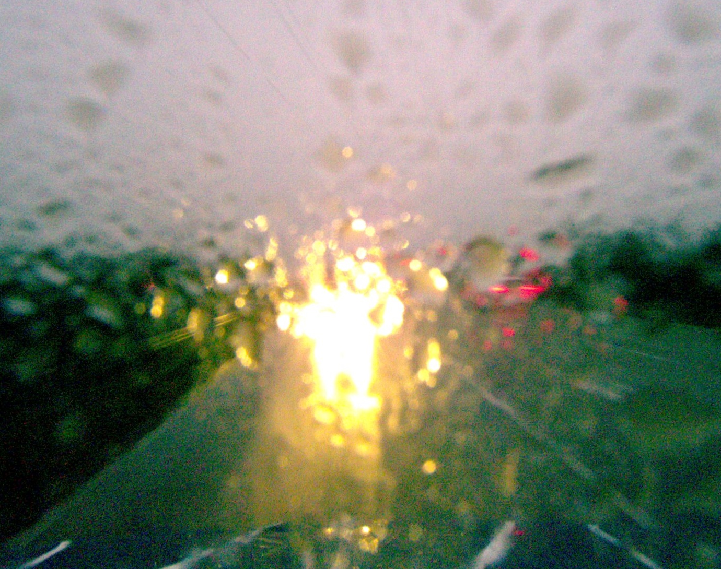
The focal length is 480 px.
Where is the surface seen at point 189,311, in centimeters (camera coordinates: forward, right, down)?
(1878, -688, 110)

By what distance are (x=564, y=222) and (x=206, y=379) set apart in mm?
56590

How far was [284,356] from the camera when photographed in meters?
10.5

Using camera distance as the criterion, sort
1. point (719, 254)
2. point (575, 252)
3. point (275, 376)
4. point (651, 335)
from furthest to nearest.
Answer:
point (575, 252), point (719, 254), point (651, 335), point (275, 376)

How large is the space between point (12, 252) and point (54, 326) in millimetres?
45185

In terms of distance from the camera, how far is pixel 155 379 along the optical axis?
8298mm

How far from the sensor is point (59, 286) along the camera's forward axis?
32.2ft

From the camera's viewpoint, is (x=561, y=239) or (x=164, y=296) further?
(x=561, y=239)

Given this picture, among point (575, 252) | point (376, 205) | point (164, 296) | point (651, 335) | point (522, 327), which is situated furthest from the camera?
point (376, 205)

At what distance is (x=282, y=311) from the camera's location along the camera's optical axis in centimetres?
2320

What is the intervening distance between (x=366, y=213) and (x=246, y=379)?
6832cm

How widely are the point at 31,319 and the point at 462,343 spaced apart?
9150mm

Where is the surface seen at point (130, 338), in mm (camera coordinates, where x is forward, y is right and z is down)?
(13606, -6684, 1566)

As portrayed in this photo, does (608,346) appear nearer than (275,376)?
No

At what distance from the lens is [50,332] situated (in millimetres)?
9174

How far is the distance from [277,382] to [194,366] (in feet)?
7.80

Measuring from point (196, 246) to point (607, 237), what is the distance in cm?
4879

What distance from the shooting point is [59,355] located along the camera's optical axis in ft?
30.6

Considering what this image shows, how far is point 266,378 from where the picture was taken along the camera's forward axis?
830 cm

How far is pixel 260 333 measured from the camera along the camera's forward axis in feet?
47.8

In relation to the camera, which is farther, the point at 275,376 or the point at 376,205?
the point at 376,205

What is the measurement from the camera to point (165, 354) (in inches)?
320

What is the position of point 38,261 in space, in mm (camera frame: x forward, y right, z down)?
(45384, -31324, -2260)
